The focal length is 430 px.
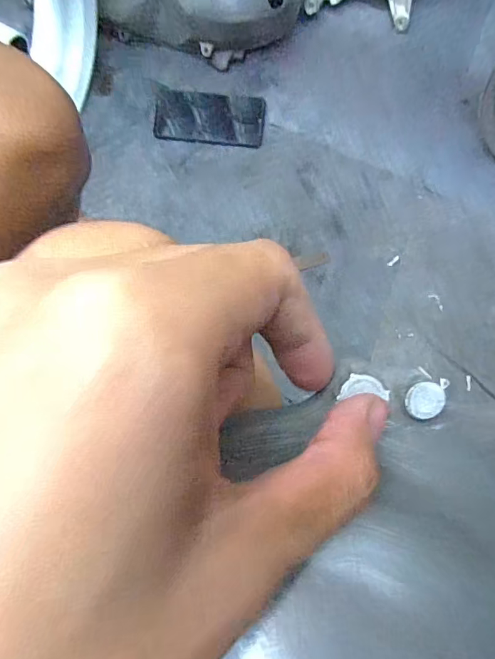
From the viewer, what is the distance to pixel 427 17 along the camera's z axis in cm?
68.4

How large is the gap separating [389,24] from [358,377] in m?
0.76

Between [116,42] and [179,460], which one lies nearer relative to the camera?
[179,460]

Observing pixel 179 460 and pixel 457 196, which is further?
pixel 457 196

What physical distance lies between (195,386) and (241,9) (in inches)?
28.01

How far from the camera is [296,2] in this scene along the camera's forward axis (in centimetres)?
62.0

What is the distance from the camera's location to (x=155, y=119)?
67.2 centimetres

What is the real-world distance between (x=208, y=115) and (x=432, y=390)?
655mm

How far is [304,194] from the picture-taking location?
66.1cm

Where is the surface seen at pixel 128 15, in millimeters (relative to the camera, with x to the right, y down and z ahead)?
(-168, -445, 620)

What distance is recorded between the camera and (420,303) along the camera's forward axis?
64.4cm

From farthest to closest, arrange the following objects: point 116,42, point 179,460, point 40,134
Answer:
point 116,42 > point 40,134 > point 179,460

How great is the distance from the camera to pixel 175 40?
64.0 centimetres

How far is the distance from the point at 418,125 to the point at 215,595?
0.75 metres

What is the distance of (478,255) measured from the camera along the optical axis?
0.65 meters

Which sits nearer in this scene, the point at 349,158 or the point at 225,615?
the point at 225,615

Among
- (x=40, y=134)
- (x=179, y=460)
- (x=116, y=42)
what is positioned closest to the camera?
(x=179, y=460)

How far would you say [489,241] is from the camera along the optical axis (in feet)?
2.12

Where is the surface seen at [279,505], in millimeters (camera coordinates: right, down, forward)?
(6, 36, 85)

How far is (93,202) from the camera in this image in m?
0.66

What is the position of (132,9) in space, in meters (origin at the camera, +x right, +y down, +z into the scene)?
(-0.161, -0.450, 0.616)

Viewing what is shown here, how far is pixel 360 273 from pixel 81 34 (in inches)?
20.54

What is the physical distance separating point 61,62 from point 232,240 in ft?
1.16
